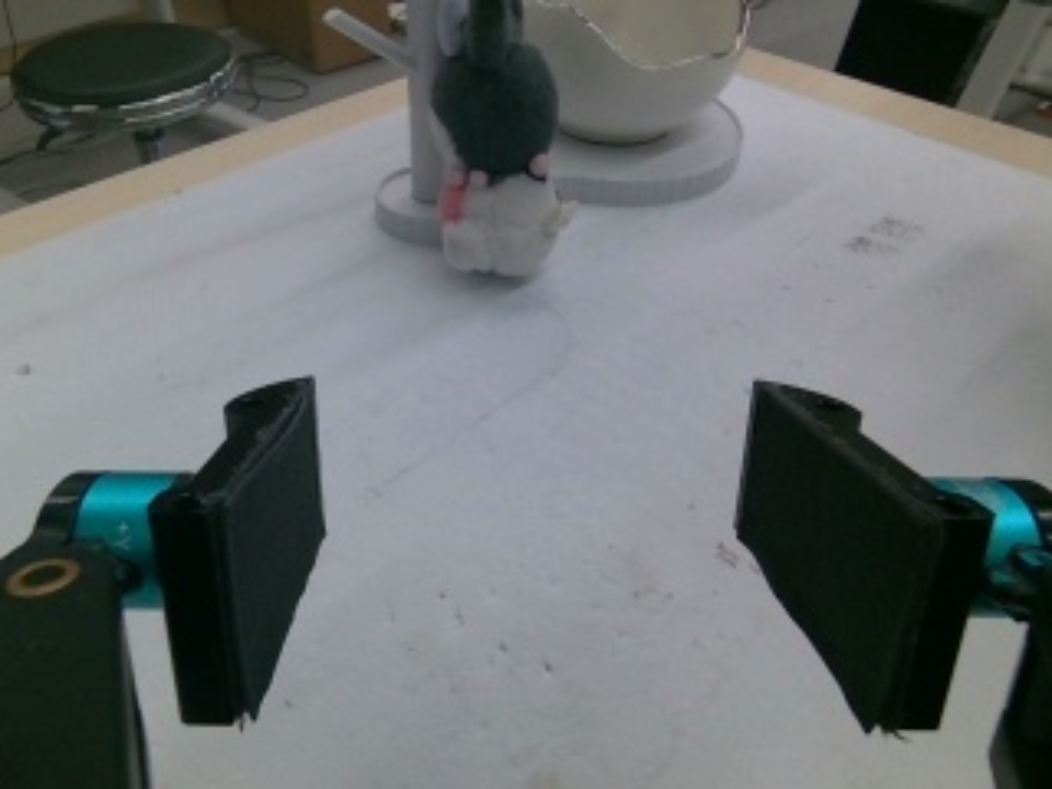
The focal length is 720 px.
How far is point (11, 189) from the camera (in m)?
1.622
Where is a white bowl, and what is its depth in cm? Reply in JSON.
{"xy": [675, 73], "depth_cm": 36.8}
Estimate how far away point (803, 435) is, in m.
0.091
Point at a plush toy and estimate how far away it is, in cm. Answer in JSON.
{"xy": [504, 212], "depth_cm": 31.2}
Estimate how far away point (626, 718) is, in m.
0.200
